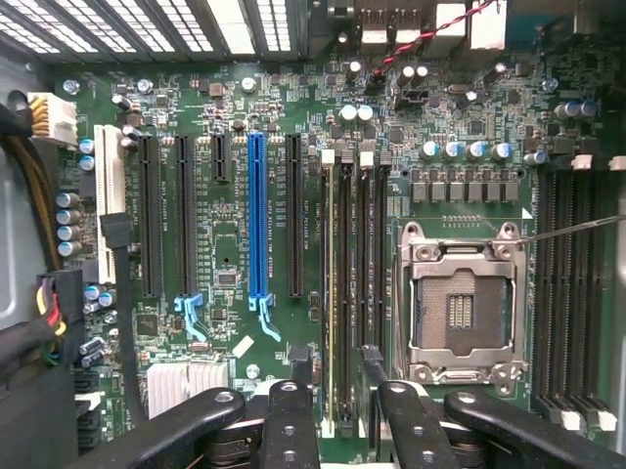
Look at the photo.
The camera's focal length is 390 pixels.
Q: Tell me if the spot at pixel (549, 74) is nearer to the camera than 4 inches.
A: Nope.
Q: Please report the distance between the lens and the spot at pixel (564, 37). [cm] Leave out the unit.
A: 20.3
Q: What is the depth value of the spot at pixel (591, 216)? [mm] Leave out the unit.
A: 222
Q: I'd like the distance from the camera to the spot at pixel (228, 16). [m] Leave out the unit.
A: 0.170
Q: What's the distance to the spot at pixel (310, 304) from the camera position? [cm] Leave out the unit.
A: 22.6
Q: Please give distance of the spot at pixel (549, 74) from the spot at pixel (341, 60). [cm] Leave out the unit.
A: 12.0
